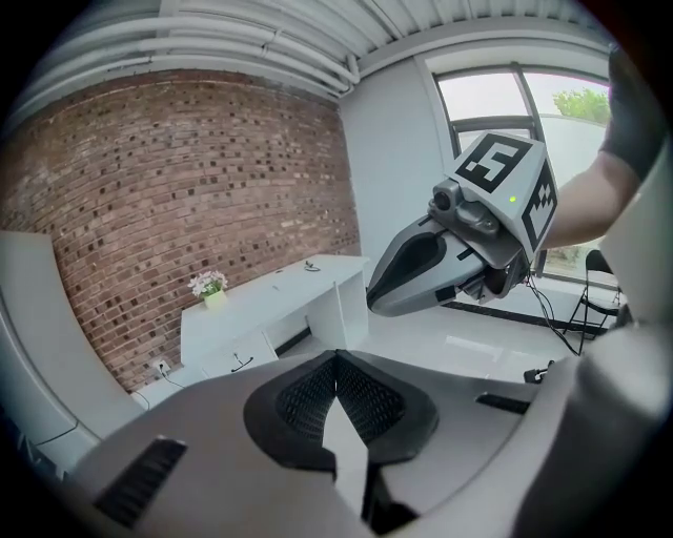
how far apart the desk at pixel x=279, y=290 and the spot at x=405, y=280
87.9 centimetres
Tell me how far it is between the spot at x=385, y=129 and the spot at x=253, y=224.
169.7 centimetres
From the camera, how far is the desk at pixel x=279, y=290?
90.4 centimetres
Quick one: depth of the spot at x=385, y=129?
137.9 centimetres
